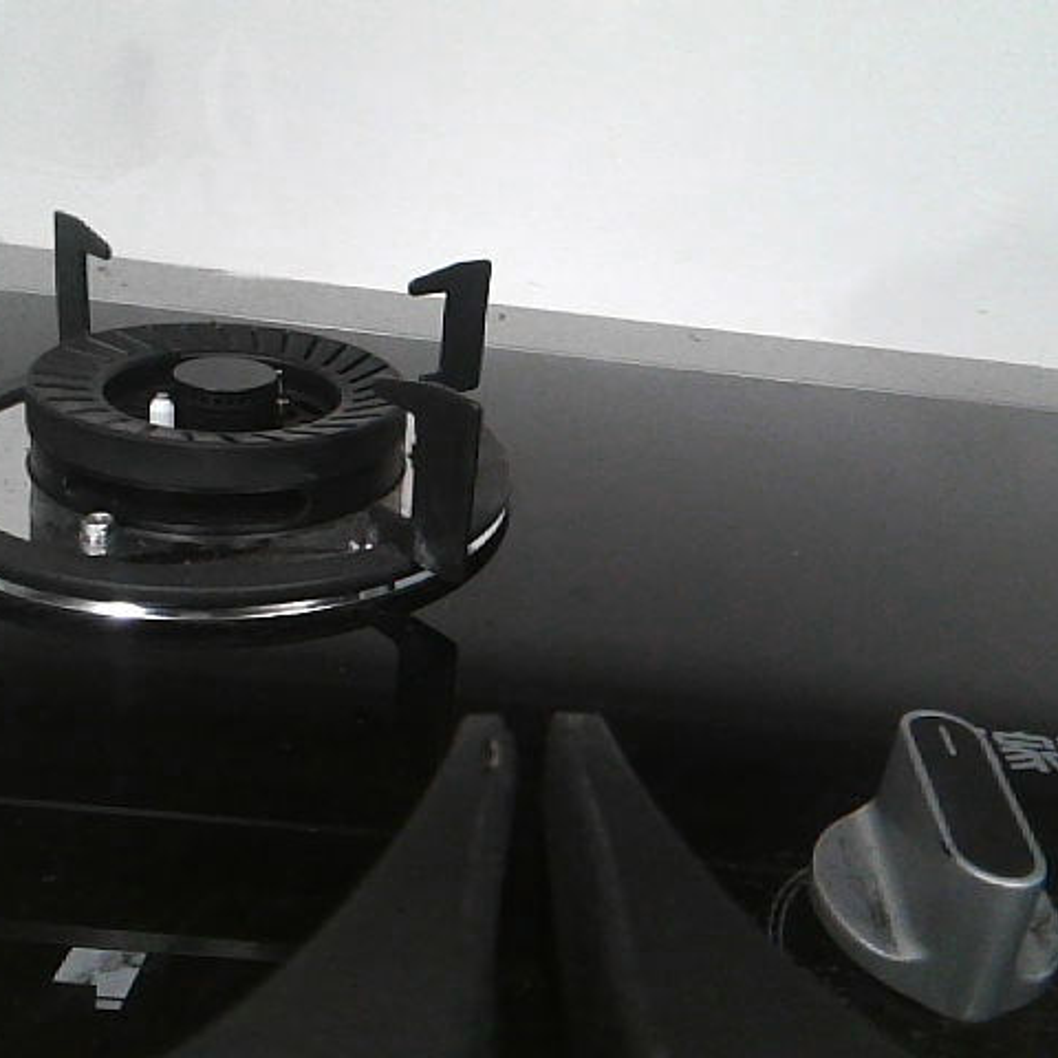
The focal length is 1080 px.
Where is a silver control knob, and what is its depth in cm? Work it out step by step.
Pixel: (942, 871)
Endpoints: (882, 984), (1015, 795)
Size in pixels = sqrt((1015 - 882)**2 + (984 - 795)**2) = 231 px
Actual size ~ 4.0 cm
Distance from the camera = focal length * actual size / size in pixels = 1080 * 4.0 / 231 = 18.7 cm
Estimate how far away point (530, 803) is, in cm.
12.0
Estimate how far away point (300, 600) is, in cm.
27.2
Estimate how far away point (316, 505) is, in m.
0.30
